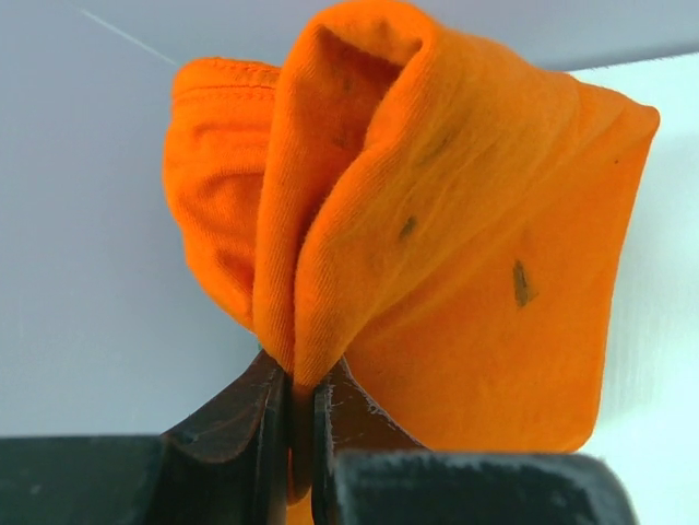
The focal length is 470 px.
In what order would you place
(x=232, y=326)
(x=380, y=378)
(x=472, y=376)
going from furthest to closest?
(x=232, y=326) > (x=472, y=376) > (x=380, y=378)

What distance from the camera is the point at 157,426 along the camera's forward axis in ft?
1.365

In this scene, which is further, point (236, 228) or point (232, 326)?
point (232, 326)

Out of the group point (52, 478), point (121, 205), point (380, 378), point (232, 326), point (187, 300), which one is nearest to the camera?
point (52, 478)

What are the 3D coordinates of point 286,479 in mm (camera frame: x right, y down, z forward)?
(-13, 44, 95)

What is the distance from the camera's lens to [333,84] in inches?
4.32

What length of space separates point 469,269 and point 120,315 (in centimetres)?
31.6

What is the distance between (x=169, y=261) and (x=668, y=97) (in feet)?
1.315

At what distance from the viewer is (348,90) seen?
11.2 cm

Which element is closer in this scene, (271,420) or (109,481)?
(109,481)

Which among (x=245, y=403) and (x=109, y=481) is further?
(x=245, y=403)

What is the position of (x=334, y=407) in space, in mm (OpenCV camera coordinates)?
(-3, 27, 88)

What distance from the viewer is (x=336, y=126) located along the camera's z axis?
11.3 cm

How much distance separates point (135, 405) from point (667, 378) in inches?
15.82

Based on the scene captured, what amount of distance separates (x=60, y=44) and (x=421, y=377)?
0.341 metres

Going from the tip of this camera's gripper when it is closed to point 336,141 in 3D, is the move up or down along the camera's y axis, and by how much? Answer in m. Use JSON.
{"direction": "up", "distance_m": 0.055}

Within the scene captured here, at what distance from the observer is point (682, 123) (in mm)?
311

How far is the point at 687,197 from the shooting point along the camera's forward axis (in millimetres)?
306

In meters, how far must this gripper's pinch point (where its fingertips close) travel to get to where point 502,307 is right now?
0.085

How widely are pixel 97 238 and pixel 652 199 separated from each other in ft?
1.312

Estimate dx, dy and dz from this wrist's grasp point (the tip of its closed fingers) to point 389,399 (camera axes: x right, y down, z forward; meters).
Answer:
(0.027, 0.021, 0.013)

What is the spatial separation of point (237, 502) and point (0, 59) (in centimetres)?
36.0

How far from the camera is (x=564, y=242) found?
0.203m

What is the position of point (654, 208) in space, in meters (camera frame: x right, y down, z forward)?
(0.202, -0.036, 0.315)

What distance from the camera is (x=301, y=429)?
0.336ft

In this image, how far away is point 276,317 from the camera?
109 mm

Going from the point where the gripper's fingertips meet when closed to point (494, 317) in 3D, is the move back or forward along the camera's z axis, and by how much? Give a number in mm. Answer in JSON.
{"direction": "forward", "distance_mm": 39}
